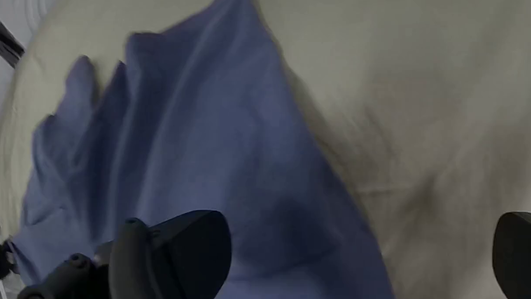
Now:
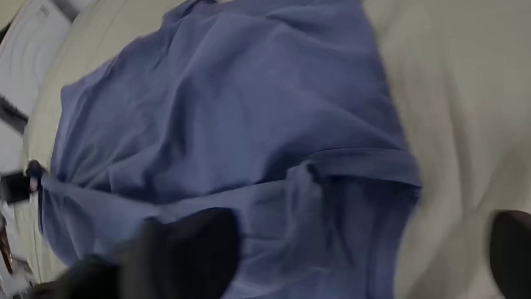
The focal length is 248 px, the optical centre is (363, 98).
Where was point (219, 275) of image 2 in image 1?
on the gripper
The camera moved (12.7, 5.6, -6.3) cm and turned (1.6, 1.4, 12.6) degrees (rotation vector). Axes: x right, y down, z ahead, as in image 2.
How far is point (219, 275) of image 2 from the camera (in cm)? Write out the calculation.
Match in image 1: it moves with the camera, so can't triangulate
Depth ~ 8.2 cm
